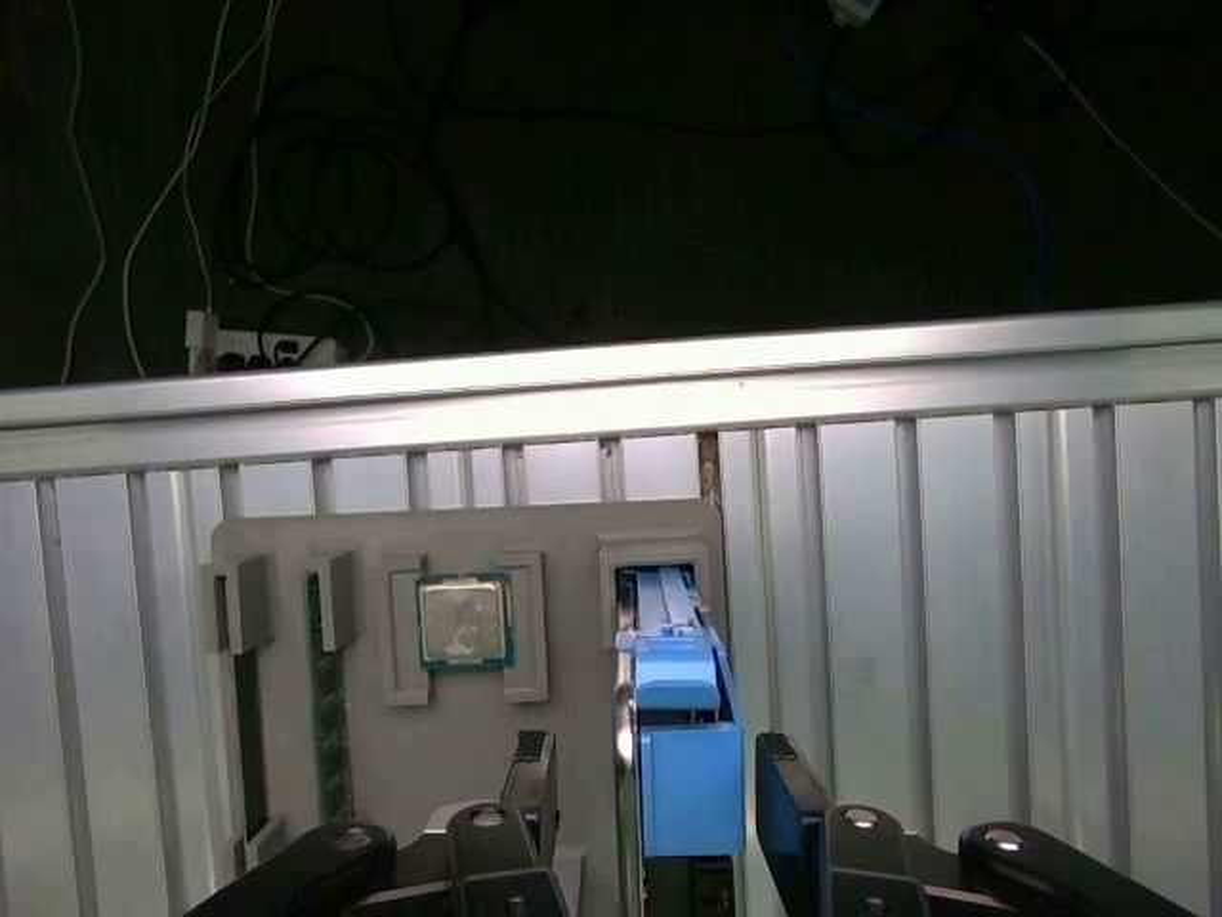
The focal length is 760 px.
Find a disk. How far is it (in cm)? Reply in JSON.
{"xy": [682, 755], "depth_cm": 15.1}
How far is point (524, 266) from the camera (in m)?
1.138
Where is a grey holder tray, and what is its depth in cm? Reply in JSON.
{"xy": [575, 537], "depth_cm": 30.3}
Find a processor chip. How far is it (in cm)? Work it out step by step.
Position in the image: (463, 619)
Opposite edges: (417, 624), (510, 618)
Size in the image = √((510 − 417)² + (624 − 618)²) = 93 px
True size ≈ 3.7 cm
Depth = focal length × true size / size in the image = 760 × 3.7 / 93 = 30.2 cm
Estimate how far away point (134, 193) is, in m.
1.162
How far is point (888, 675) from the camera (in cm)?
31.0
